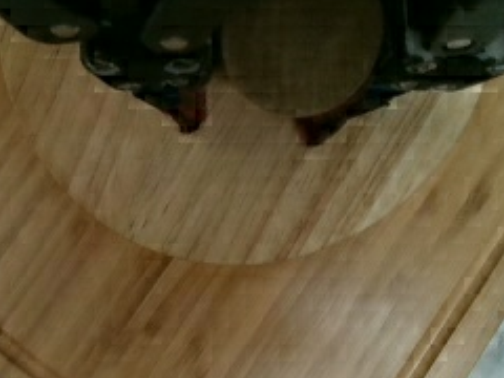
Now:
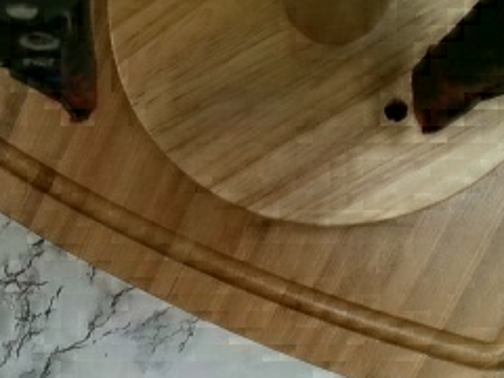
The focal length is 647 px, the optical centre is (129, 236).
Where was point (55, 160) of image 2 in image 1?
[3, 321]
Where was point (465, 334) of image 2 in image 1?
out of view
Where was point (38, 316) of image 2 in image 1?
out of view
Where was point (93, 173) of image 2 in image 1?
[29, 335]
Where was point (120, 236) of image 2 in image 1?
out of view
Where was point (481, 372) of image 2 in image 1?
out of view
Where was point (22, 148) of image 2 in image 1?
out of view
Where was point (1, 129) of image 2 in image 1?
out of view
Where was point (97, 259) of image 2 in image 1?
out of view
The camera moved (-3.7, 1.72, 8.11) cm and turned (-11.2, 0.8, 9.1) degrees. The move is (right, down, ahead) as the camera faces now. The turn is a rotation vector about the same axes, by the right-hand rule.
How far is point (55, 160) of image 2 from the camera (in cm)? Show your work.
Same point in image 1: (3, 321)
Lens distortion: small
With the camera's turn undone = (3, 321) rotated by (11.2, -0.8, -9.1) degrees = (0, 214)
Disparity in x = 0 - 55 = -55 px
Pixels from centre = 0 - 129 = -129 px
Depth = (focal length * move right - pixels from centre * move ahead) / disparity = (647 * (-3.7) - (-129) * 8.11) / (-55) = (-2393.9 - (-1046.19)) / (-55) = -1347.71 / (-55) = 24.5 cm
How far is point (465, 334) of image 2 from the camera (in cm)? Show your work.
Same point in image 1: out of view, so can't triangulate
Depth by eye ≈ 22.1 cm
